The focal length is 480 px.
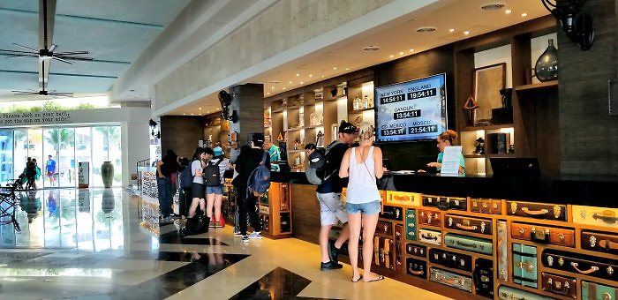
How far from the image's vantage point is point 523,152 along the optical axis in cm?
659

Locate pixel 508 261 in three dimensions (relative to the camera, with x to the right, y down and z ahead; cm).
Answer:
(148, 83, 359)

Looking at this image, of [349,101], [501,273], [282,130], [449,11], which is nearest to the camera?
[501,273]

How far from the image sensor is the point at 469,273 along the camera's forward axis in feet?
12.8

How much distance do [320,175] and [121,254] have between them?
315 centimetres

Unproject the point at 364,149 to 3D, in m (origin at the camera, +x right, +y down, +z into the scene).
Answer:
(0.52, 0.00, 4.52)

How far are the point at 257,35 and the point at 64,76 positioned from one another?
12.8 metres

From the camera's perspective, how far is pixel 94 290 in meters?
4.59

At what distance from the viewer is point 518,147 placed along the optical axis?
6.60 metres

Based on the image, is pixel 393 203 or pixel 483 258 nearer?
pixel 483 258

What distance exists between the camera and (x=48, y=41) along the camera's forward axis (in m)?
12.7

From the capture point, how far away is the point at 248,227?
7.96m

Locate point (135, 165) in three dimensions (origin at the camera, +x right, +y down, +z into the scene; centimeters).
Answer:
(-876, 78, 2445)

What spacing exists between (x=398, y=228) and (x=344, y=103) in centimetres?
620

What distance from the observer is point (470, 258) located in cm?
389

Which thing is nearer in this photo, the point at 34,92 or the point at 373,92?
the point at 373,92

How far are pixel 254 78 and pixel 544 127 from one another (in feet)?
16.8

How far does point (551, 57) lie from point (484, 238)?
125 inches

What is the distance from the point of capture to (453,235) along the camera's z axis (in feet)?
13.3

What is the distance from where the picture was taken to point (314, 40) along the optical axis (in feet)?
22.8

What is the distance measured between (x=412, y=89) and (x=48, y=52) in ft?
29.3

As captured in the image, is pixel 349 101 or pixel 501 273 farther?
pixel 349 101

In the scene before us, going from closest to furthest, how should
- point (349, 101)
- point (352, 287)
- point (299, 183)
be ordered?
point (352, 287) → point (299, 183) → point (349, 101)
